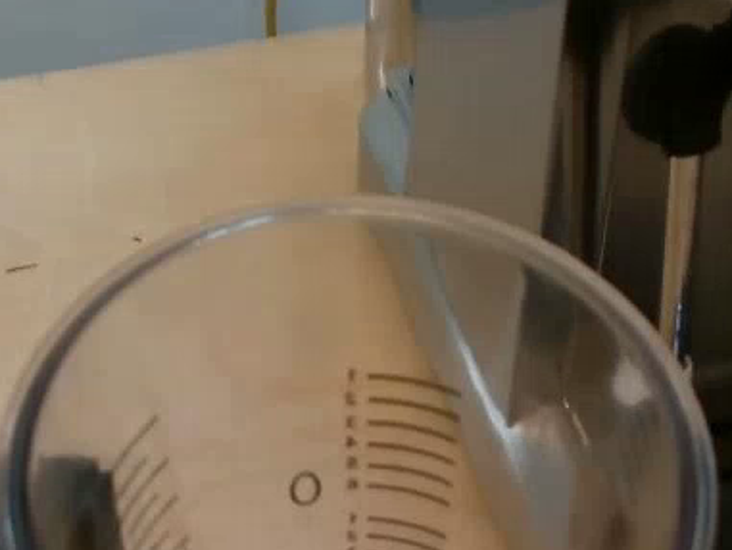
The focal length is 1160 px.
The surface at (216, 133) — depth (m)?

approximately 0.546 m

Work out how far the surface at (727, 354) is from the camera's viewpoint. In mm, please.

approximately 365 mm

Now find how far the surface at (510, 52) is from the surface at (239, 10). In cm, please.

approximately 78.5 cm

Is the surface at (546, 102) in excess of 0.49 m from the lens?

nope

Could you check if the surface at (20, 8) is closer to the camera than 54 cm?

nope

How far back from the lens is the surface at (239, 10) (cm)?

approximately 105.5 cm

